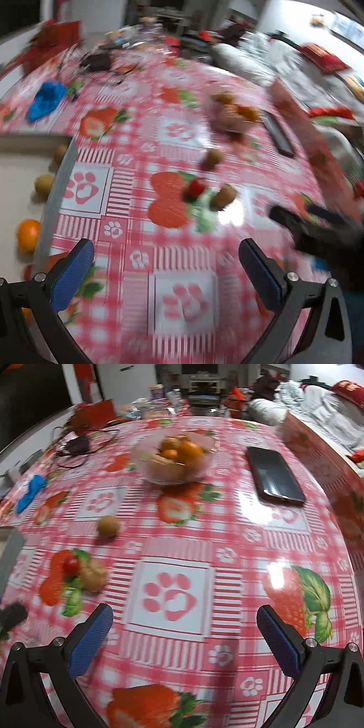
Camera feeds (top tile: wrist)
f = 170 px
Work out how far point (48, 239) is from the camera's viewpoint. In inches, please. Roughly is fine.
Roughly 5 in.
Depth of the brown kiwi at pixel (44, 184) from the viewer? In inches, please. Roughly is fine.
Roughly 6 in.
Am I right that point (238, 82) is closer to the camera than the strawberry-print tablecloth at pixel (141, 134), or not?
No.
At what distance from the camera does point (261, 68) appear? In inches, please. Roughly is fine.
Roughly 51 in.
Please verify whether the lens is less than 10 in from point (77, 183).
Yes.
